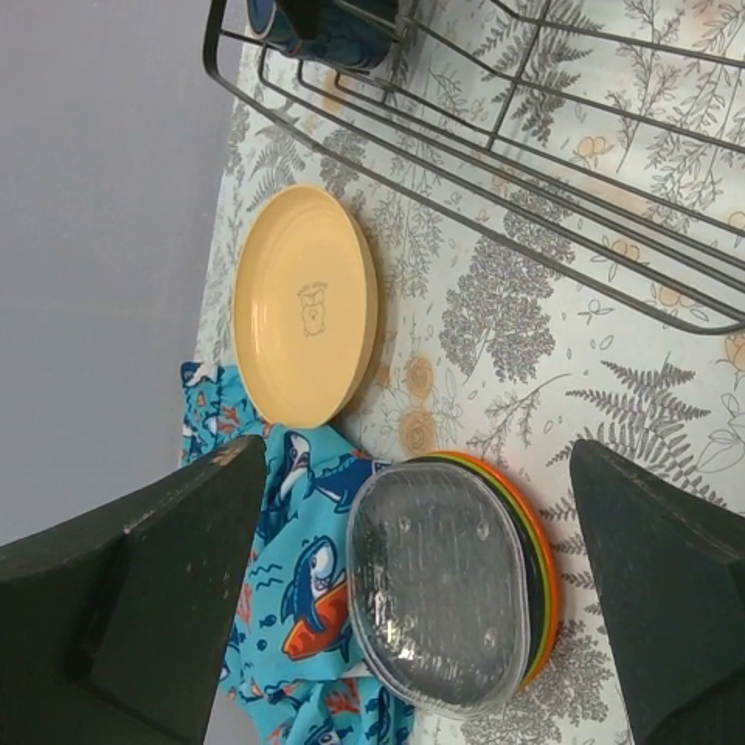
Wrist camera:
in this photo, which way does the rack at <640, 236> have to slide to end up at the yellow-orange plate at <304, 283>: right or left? left
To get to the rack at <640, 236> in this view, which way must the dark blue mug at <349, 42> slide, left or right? right
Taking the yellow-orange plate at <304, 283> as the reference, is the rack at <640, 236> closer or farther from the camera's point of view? closer
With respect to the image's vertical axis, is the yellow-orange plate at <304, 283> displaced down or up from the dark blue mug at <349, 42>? down
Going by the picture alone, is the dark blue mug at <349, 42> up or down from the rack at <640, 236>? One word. up
